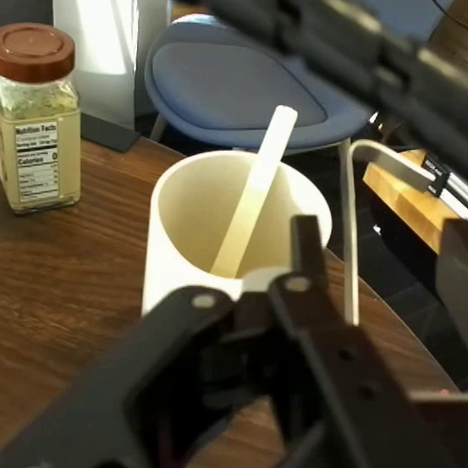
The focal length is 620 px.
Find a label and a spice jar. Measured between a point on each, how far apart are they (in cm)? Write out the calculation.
Label: pixel (38, 133), depth ≈ 34.8 cm
Spice jar: pixel (30, 48), depth ≈ 33.0 cm
Offset across the image ≈ 4.3 cm
Depth offset = 34.8 - 33.0 = 1.8 cm
Straight-line distance = √(offset across the image² + depth offset²) = √(4.3² + 1.8²) = 4.7 cm
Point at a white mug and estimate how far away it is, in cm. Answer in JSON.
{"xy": [200, 186], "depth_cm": 29.8}
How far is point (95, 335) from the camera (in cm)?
32.9
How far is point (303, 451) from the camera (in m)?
0.085
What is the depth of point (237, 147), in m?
1.675
